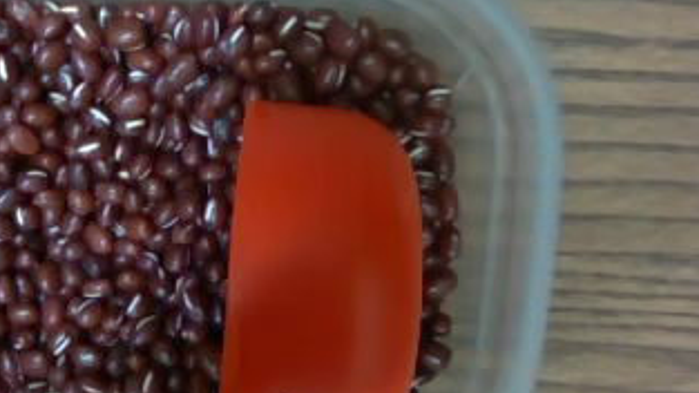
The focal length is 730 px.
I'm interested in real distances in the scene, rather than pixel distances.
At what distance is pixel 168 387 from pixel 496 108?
10.8 centimetres

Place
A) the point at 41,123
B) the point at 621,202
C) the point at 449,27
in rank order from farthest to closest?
the point at 621,202 > the point at 449,27 > the point at 41,123

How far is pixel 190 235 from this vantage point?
0.527 ft

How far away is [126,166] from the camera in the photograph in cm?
15.7

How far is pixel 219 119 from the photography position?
0.505 feet

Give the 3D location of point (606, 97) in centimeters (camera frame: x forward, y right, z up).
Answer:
(20.7, 6.8, 2.7)

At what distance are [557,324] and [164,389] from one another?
115 mm

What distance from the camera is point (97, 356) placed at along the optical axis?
16.1cm

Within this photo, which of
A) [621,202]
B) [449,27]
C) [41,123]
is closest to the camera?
[41,123]

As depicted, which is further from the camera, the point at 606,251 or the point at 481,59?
the point at 606,251

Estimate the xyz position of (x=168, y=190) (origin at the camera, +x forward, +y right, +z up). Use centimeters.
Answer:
(15.9, -4.1, 0.1)

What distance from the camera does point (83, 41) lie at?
0.479 ft

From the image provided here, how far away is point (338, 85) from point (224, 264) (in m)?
0.047

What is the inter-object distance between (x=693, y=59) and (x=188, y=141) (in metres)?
0.138

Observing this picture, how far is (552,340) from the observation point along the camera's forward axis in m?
0.219

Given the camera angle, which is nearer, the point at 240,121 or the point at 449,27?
the point at 240,121

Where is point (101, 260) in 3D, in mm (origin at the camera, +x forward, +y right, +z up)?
(162, -58, -15)

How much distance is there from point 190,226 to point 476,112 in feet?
0.266

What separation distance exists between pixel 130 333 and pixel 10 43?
0.230ft

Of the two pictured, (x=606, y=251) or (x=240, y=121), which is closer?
(x=240, y=121)

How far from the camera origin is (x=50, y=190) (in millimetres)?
156

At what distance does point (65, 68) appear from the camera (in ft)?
0.490

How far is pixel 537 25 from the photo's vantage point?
7.91 inches
